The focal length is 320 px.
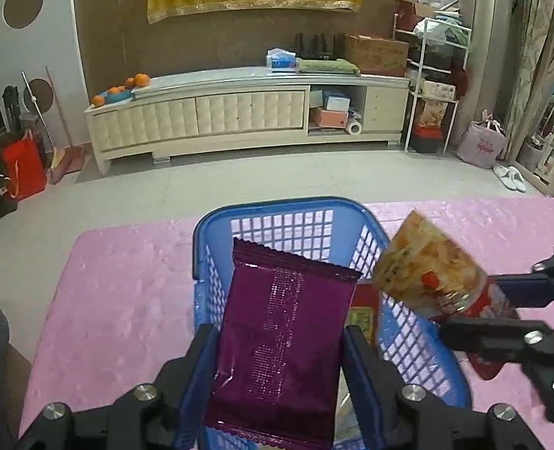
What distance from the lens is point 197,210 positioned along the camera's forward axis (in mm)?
1239

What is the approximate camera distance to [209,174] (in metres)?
1.450

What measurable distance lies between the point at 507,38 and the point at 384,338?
2.004m

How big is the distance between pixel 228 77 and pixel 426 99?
3.419 feet

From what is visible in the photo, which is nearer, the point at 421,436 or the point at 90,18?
the point at 421,436

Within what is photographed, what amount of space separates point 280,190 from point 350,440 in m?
1.166

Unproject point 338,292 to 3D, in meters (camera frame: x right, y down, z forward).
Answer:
(0.024, 0.026, 0.119)

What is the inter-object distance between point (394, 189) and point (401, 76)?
2.245 feet

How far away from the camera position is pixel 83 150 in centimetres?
164.4

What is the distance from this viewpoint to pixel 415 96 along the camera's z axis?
150.5 cm

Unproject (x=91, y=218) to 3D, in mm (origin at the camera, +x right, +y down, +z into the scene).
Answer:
(-796, -41, 1213)

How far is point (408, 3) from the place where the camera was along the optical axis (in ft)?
4.496

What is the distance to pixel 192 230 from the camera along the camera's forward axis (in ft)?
1.581

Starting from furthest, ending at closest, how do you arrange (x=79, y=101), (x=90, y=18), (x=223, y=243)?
(x=79, y=101) > (x=90, y=18) > (x=223, y=243)

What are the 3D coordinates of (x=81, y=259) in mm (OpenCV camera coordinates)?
(-304, 49, 429)

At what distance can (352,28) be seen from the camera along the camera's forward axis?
1.559m

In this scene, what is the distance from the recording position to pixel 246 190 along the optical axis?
1349 millimetres

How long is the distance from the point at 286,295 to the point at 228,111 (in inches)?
57.51

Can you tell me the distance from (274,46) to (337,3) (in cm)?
43.1

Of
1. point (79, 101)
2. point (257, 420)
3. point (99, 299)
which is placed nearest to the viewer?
point (257, 420)

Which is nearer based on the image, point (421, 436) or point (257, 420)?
point (421, 436)

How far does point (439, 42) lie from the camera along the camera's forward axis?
1.318 metres

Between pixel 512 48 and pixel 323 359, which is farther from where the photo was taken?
pixel 512 48
